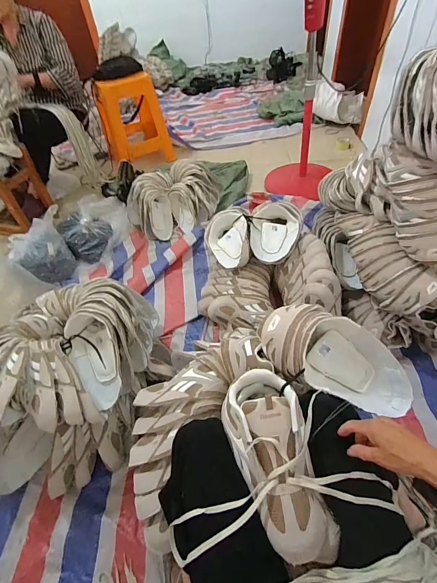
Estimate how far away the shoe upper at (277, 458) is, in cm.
46.6
